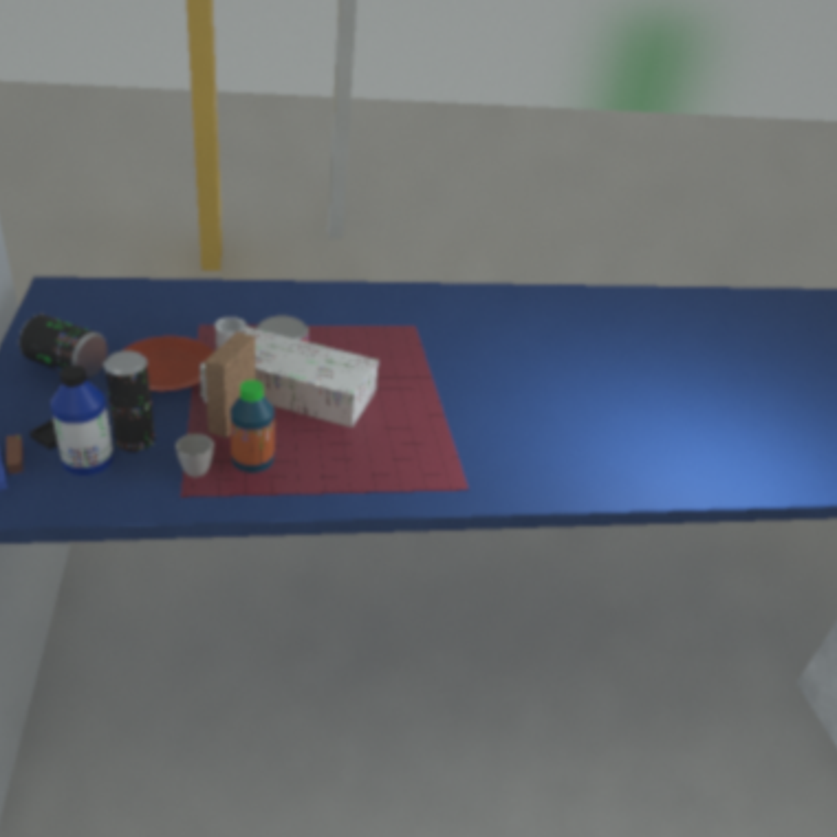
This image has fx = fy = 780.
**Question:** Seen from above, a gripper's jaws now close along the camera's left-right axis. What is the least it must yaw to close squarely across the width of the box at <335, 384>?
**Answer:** 78 deg

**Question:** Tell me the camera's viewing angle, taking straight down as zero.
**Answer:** 54 deg

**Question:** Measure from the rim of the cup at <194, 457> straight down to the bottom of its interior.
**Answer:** 3.9 cm

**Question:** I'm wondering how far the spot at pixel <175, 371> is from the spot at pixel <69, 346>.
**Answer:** 15.8 cm

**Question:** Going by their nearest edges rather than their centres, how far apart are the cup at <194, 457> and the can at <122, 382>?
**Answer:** 5.7 cm

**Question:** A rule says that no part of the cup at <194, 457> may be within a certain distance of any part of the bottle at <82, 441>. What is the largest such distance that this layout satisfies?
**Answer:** 9.0 cm

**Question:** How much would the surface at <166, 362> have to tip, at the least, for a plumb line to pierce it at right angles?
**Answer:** 0 deg

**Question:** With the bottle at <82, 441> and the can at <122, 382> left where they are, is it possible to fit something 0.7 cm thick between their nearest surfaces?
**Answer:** Yep

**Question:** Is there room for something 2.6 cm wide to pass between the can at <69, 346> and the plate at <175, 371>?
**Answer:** Nope

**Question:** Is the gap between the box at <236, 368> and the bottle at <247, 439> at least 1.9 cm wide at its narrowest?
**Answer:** Yep

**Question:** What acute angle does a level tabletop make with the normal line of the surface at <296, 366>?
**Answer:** 88 deg

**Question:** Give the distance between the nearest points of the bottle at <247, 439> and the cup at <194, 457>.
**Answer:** 2.5 cm

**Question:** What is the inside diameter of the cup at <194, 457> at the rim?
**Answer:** 4.3 cm

